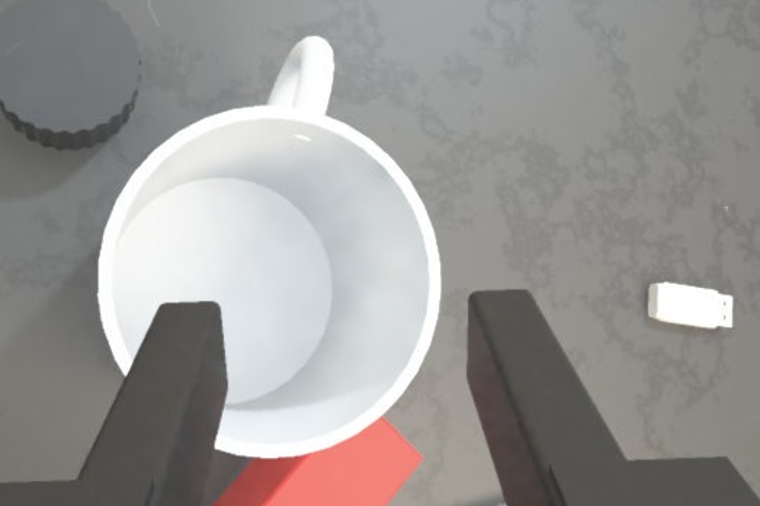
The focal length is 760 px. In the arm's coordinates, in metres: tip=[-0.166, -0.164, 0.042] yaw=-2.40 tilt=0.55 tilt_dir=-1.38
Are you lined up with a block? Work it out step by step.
Block: pixel (308, 498)
Where the gripper would land: (232, 330)
Gap right in the image ≈ 0.016 m
Gap up in the image ≈ -0.053 m
Image right, in the arm's axes = (cos(yaw), sin(yaw)) = (cos(-2.40), sin(-2.40)) = (-0.737, -0.675)
Image up, in the arm's axes = (-sin(yaw), cos(yaw)) = (0.675, -0.737)
Move = gap right × image right + gap up × image up = 0.016 × (-0.737, -0.675) + (-0.053) × (0.675, -0.737) = (-0.048, 0.028) m
Goal = tip + move = (-0.166, -0.164) + (-0.048, 0.028) = (-0.214, -0.136) m
Distance to move = √((-0.048)² + 0.028²) = 0.056 m
Lined up (within 0.02 m)? 0.056 ≥ 0.02, so no
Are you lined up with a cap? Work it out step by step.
Cap: pixel (63, 69)
Where the gripper would land: (232, 330)
Gap right in the image ≈ -0.060 m
Gap up in the image ≈ 0.089 m
Image right, in the arm's axes = (cos(yaw), sin(yaw)) = (cos(-2.40), sin(-2.40)) = (-0.737, -0.675)
Image up, in the arm's axes = (-sin(yaw), cos(yaw)) = (0.675, -0.737)
Move = gap right × image right + gap up × image up = -0.060 × (-0.737, -0.675) + 0.089 × (0.675, -0.737) = (0.104, -0.025) m
Goal = tip + move = (-0.166, -0.164) + (0.104, -0.025) = (-0.062, -0.189) m
Distance to move = √(0.104² + (-0.025)²) = 0.107 m
Lined up (within 0.02 m)? 0.107 ≥ 0.02, so no
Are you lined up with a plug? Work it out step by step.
Plug: pixel (689, 306)
Where the gripper would land: (232, 330)
Gap right in the image ≈ 0.204 m
Gap up in the image ≈ 0.003 m
Image right, in the arm's axes = (cos(yaw), sin(yaw)) = (cos(-2.40), sin(-2.40)) = (-0.737, -0.675)
Image up, in the arm's axes = (-sin(yaw), cos(yaw)) = (0.675, -0.737)
Move = gap right × image right + gap up × image up = 0.204 × (-0.737, -0.675) + 0.003 × (0.675, -0.737) = (-0.148, -0.140) m
Goal = tip + move = (-0.166, -0.164) + (-0.148, -0.140) = (-0.314, -0.304) m
Distance to move = √((-0.148)² + (-0.140)²) = 0.204 m
Lined up (within 0.02 m)? 0.204 ≥ 0.02, so no
